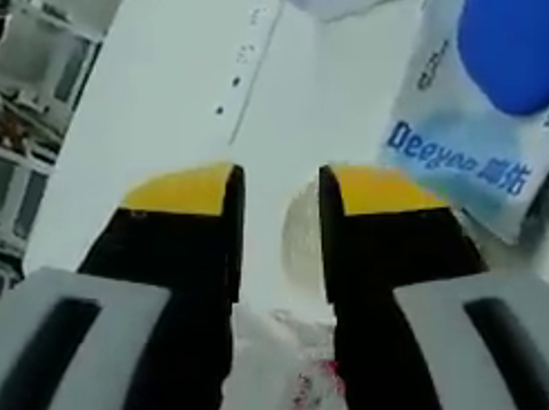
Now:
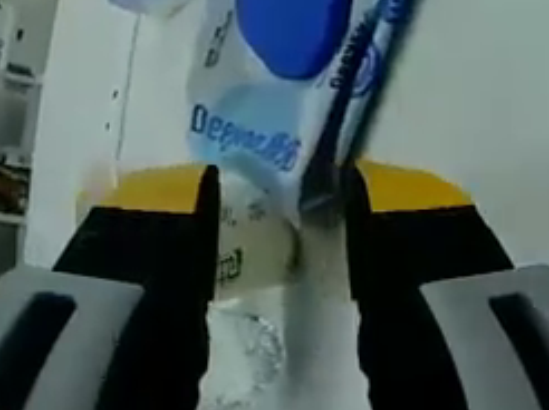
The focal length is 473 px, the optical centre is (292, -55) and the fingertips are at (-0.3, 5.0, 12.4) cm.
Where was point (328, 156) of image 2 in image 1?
[548, 186]
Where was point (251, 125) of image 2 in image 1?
[460, 149]
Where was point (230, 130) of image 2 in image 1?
[433, 150]
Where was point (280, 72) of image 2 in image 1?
[501, 106]
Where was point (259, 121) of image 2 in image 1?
[472, 147]
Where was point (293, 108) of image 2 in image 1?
[512, 140]
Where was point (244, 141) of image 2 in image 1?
[455, 162]
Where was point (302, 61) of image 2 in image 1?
[525, 100]
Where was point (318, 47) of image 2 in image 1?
[543, 92]
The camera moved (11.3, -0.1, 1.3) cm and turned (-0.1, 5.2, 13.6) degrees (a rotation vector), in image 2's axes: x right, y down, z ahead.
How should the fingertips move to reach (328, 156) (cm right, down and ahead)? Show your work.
Same point in image 1: (548, 186)
Lens distortion: too large to triangulate
Depth ≈ 17.7 cm
Right of the camera ≈ 1.5 cm
Down from the camera ≈ 8.5 cm
Offset = (right, down, depth) − fingertips = (1.5, 8.5, 17.7) − (-0.3, 5.0, 12.4) = (1.8, 3.5, 5.3) cm
Between the fingers? no
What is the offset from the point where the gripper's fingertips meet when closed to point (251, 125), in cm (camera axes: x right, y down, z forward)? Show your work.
Same point in image 1: (460, 149)
Lens distortion: too large to triangulate
Depth ≈ 21.5 cm
Right of the camera ≈ -2.0 cm
Down from the camera ≈ 8.7 cm
Offset = (right, down, depth) − fingertips = (-2.0, 8.7, 21.5) − (-0.3, 5.0, 12.4) = (-1.7, 3.7, 9.1) cm
Between the fingers? no
